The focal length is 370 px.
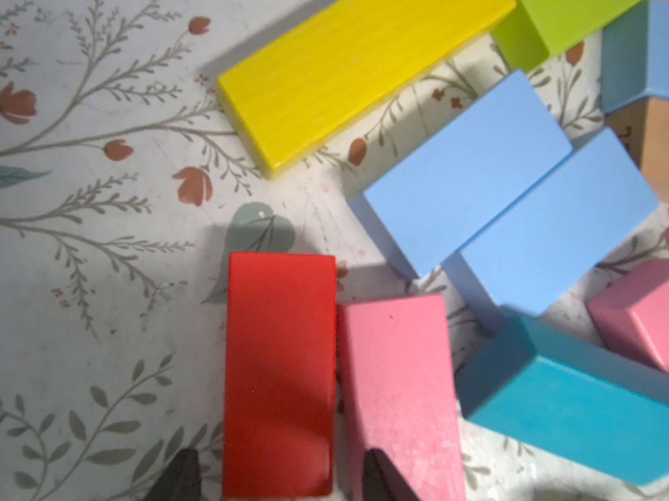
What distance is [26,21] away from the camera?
0.098 m

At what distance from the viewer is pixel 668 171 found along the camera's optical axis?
131mm

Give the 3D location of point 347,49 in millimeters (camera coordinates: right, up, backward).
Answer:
(3, 53, -107)

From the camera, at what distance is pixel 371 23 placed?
11.0 centimetres

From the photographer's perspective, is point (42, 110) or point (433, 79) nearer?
point (42, 110)

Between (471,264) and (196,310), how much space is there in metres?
0.081

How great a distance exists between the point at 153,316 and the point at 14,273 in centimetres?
4.1

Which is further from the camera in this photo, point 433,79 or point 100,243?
point 433,79

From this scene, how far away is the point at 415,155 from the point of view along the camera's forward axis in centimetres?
11.0

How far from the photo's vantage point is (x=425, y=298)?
10.9 centimetres

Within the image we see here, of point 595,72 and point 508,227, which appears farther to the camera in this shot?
point 595,72

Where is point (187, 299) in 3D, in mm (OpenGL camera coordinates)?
(-44, -14, -105)

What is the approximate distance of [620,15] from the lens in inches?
5.18

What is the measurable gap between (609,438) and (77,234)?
0.160m

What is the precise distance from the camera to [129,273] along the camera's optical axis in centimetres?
10.1

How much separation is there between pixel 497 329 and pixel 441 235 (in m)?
0.035

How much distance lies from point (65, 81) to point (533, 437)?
0.550 feet

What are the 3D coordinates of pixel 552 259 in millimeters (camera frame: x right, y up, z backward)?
(63, -3, -120)

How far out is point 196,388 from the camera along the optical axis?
0.104m

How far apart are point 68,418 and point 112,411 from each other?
0.012 meters

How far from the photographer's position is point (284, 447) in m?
0.096
